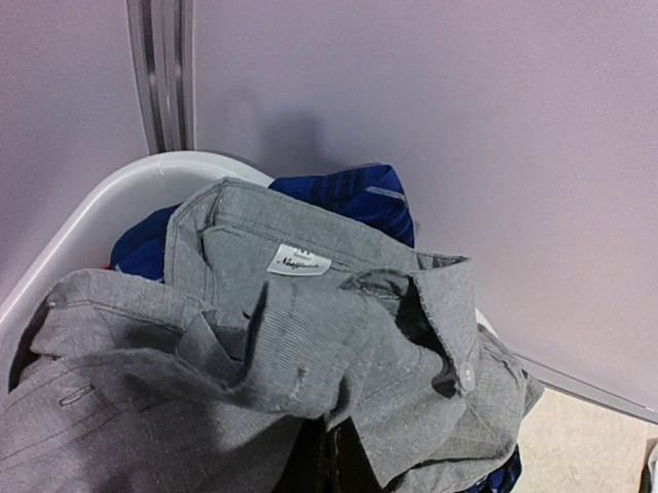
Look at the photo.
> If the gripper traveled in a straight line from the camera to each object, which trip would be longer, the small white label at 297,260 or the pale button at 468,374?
the small white label
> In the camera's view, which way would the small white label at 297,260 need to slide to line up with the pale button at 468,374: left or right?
right
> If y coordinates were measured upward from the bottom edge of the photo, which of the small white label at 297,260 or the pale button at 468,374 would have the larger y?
the small white label
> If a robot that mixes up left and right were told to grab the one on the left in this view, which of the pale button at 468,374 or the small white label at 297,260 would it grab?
the pale button
